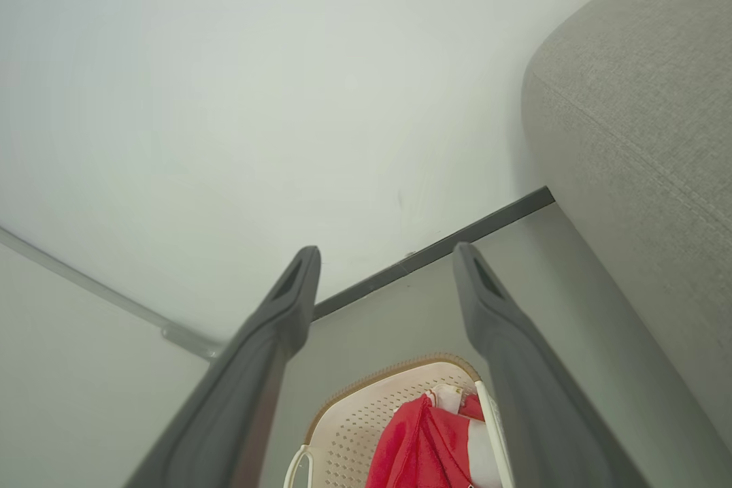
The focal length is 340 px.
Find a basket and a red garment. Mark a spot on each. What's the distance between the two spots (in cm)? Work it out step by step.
Basket: at (352, 419), depth ≈ 53.3 cm
Red garment: at (421, 453), depth ≈ 41.5 cm
Gap across the image ≈ 9.4 cm
Depth gap = 53.3 - 41.5 = 11.8 cm
Distance = √(gap across the image² + depth gap²) = √(9.4² + 11.8²) = 15.1 cm
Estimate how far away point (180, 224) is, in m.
0.714
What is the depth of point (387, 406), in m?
0.523
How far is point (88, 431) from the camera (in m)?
0.685
